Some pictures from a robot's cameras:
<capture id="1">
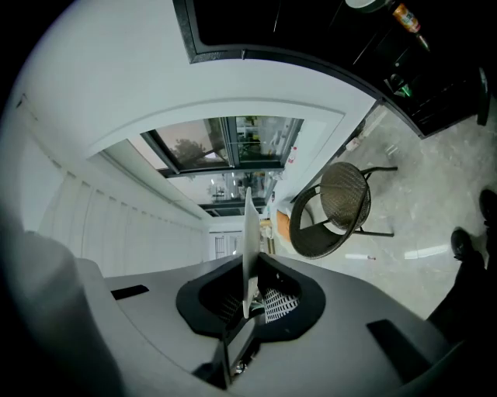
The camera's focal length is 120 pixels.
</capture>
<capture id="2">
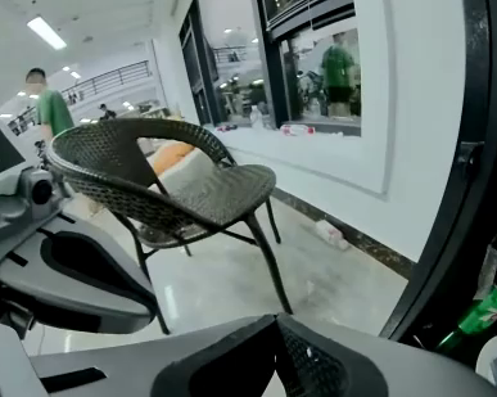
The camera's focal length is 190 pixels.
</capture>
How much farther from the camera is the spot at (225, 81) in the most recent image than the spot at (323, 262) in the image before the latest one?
2.9 feet

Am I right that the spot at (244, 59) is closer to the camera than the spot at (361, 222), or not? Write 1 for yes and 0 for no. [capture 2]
0

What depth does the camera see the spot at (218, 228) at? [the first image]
about 13.4 feet

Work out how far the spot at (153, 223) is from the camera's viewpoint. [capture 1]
about 6.1 feet

